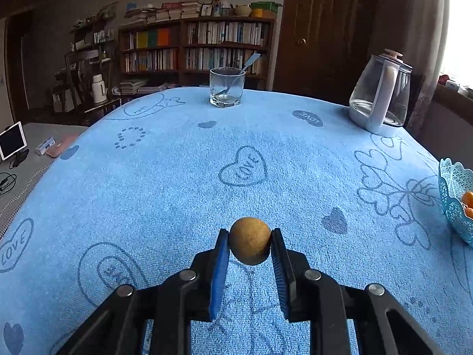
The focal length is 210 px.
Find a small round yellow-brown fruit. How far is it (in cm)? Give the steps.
Pixel: (249, 233)
Edge pixels: (247, 264), (251, 217)
Apparent size = sqrt((251 - 247)^2 + (264 - 217)^2) = 47 px
Real size ≈ 2.7 cm
Distance from the camera = focal length * real size / apparent size = 210 * 2.7 / 47 = 12.1 cm
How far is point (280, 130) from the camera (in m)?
0.36
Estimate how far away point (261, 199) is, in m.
0.23
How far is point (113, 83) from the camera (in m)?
1.82
